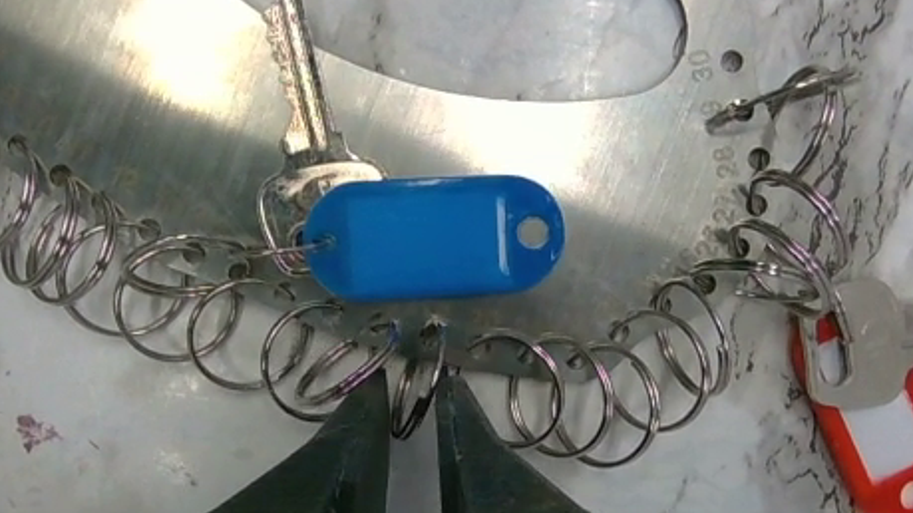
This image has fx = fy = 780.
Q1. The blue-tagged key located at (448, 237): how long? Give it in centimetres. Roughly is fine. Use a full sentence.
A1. The estimate for the length of the blue-tagged key located at (448, 237) is 5 cm.

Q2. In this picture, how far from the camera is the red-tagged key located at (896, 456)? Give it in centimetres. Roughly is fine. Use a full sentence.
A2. The distance between the lens and the red-tagged key located at (896, 456) is 15 cm.

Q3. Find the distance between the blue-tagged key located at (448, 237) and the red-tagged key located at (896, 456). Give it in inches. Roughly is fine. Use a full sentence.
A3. Taking depth into account, the blue-tagged key located at (448, 237) and the red-tagged key located at (896, 456) are 4 in apart.

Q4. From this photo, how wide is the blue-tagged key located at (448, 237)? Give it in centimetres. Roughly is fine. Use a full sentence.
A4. A gripper closing on the blue-tagged key located at (448, 237) needs an opening of about 2 cm.

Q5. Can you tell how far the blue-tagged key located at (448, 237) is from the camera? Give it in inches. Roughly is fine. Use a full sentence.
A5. The estimated depth of the blue-tagged key located at (448, 237) from the camera is 6 in.

